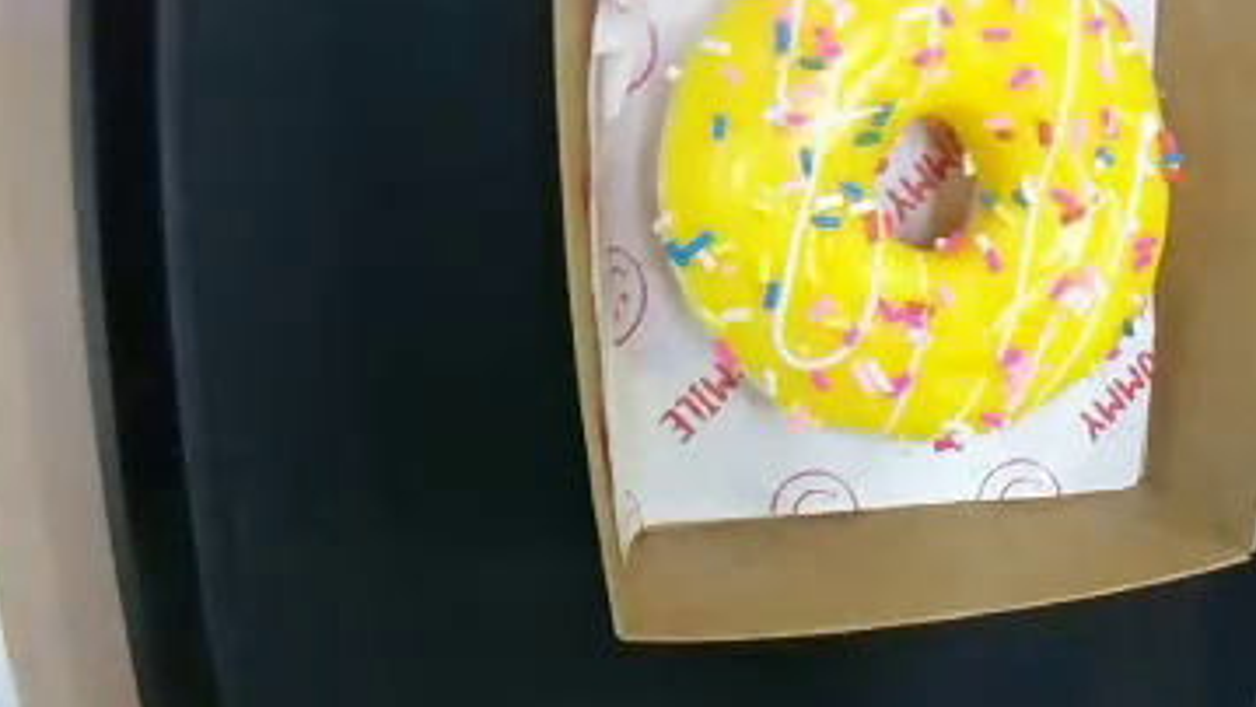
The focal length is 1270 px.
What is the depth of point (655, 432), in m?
0.241
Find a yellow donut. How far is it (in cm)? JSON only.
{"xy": [897, 22], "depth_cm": 19.5}
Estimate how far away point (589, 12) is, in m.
0.207
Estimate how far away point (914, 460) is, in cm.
25.5
